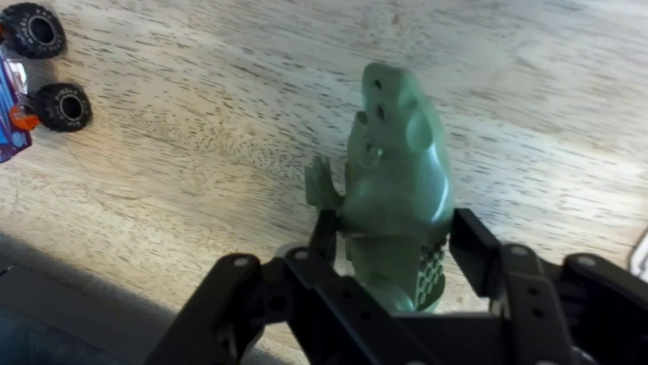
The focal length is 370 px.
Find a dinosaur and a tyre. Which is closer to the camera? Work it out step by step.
Dinosaur: at (399, 187), depth ≈ 14.1 cm
Tyre: at (70, 107), depth ≈ 21.3 cm
Comparison: 14.1 < 21.3
Closer: dinosaur
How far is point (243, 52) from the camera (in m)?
0.189
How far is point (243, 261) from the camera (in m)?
0.116
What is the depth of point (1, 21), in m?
0.186
